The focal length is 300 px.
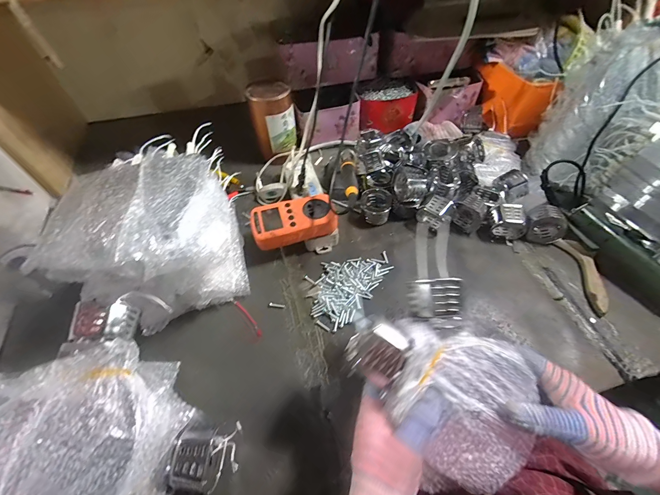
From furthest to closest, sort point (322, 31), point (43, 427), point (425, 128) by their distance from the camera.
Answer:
1. point (425, 128)
2. point (322, 31)
3. point (43, 427)

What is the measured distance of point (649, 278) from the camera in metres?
0.448

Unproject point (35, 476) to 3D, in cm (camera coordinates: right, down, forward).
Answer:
(-24.1, 18.7, 24.7)

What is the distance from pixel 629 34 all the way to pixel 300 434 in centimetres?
75.6

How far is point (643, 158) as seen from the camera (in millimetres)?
460

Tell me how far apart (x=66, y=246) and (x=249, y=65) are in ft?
1.986

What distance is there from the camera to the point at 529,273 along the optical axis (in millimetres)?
477

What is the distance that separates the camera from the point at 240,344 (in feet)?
1.362

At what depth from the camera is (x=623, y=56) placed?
46.6 cm

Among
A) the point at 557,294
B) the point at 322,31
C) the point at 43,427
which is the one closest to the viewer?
the point at 43,427

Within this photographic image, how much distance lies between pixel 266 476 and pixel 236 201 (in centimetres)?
42.7

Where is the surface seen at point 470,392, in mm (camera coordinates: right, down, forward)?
(128, 132, 275)

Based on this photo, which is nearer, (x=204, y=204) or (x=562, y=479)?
(x=204, y=204)

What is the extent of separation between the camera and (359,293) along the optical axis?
1.469 feet

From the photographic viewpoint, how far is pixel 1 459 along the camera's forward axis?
0.811 feet

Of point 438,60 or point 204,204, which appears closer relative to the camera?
point 204,204

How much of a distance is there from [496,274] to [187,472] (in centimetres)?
46.9

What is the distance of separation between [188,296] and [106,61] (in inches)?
23.37

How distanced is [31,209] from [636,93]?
1007 millimetres

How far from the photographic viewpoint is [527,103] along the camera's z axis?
65.0cm

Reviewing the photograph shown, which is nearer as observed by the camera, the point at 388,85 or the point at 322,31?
the point at 322,31

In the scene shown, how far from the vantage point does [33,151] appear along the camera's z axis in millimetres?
530

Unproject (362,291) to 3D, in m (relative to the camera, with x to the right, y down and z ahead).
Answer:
(0.049, 0.066, 0.450)
